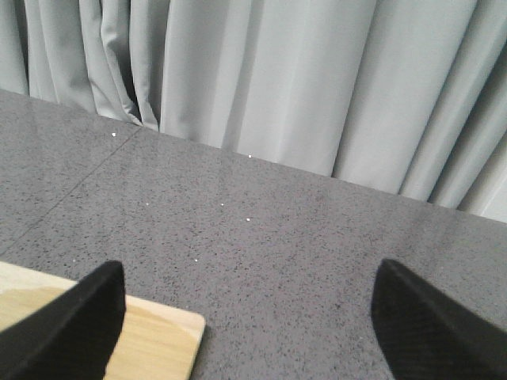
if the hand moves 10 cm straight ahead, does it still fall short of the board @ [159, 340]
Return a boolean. True
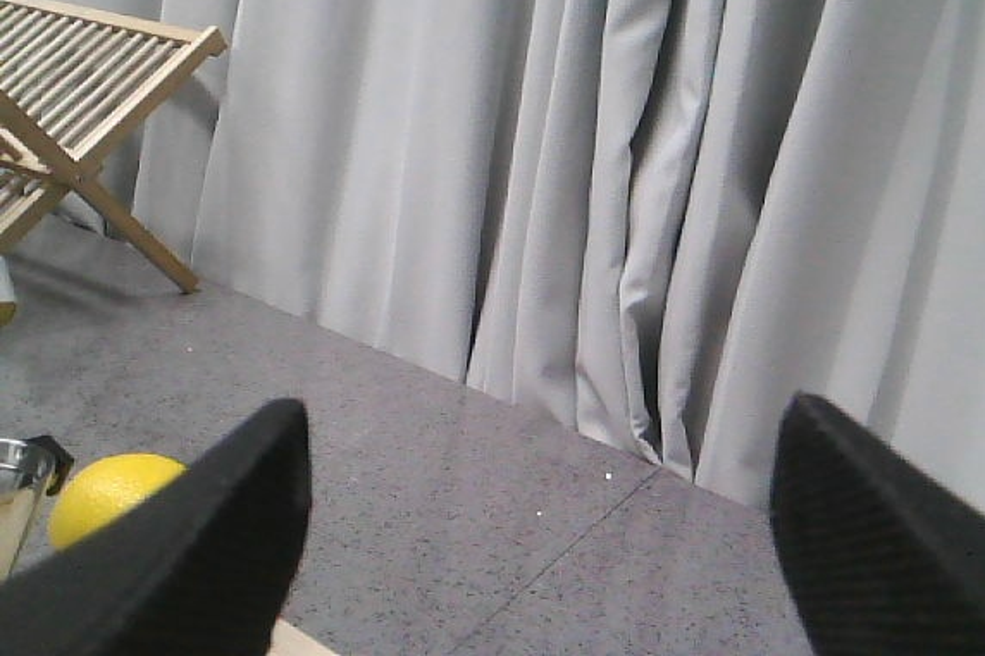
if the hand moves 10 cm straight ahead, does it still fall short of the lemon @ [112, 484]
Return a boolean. True
